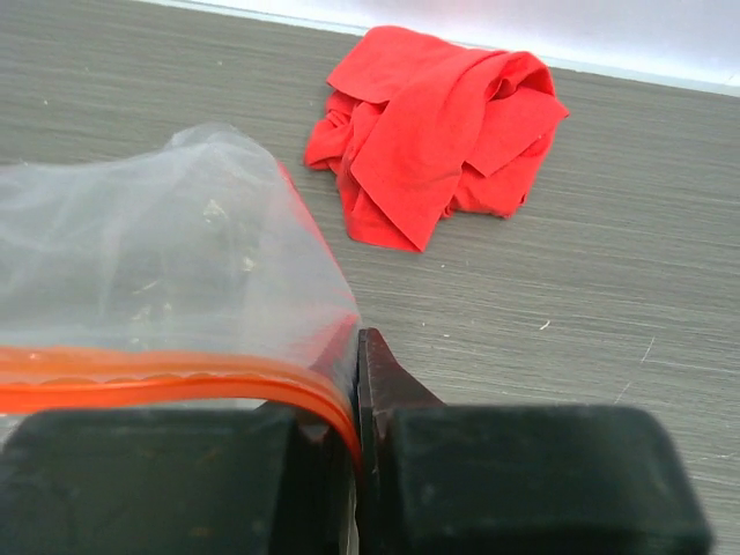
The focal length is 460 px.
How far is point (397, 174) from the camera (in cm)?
36.9
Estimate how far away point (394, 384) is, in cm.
9.6
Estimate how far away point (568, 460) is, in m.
0.03
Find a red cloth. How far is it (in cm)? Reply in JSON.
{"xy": [437, 127], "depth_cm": 34.9}
